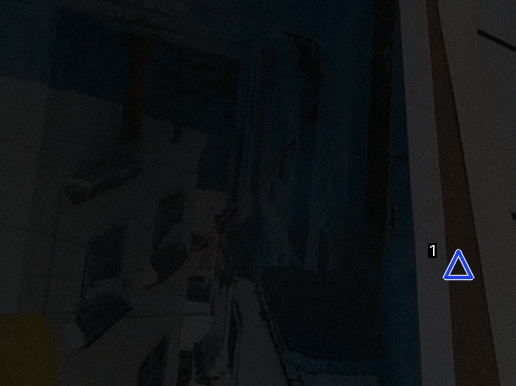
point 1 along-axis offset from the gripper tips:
12.7 centimeters.
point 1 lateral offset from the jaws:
6.5 centimeters to the right.
